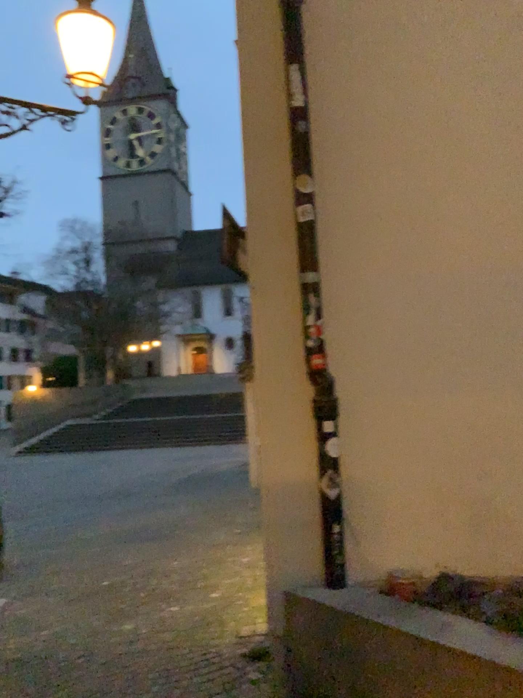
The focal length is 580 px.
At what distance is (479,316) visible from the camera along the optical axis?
2.78 m

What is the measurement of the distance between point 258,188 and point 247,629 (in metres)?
2.81

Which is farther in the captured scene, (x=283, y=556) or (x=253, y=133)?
(x=253, y=133)

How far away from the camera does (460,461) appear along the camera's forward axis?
2.76 meters

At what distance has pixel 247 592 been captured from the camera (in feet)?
14.9

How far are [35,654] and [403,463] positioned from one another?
2.81 metres

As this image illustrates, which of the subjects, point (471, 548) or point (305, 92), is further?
point (305, 92)

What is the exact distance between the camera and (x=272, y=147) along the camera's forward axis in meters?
2.90

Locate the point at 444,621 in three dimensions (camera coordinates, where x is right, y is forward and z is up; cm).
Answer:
(71, 226, -108)

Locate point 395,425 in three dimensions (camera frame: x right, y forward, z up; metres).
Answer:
(0.65, 2.80, -0.40)

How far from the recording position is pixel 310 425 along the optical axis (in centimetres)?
281

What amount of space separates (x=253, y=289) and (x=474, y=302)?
1.07 meters

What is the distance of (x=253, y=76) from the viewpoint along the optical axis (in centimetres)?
300

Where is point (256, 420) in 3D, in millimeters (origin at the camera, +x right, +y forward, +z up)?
(-21, 2828, -380)

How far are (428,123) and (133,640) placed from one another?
3644mm

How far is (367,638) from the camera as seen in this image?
2.33m

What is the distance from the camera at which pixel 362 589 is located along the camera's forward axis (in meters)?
2.67

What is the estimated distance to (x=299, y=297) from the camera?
2812 millimetres

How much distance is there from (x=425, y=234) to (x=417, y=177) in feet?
0.94

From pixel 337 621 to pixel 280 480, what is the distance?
2.16 ft

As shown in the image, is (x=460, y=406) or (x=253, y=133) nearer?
(x=460, y=406)
